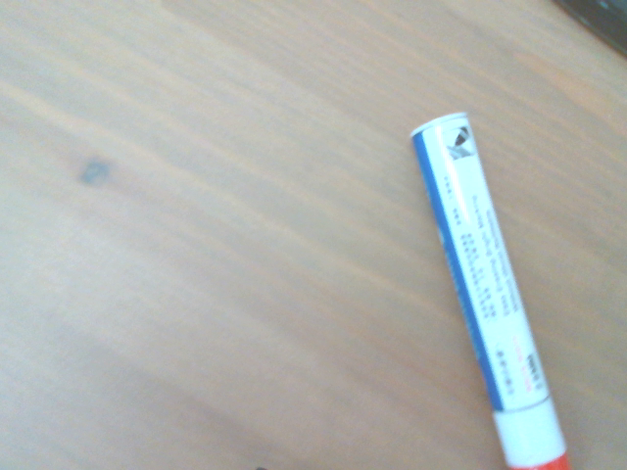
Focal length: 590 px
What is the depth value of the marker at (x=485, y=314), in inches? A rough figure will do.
Estimated at 7 inches.
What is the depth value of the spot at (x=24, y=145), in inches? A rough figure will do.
Estimated at 7 inches.
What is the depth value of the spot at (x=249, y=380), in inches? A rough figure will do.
Estimated at 7 inches.
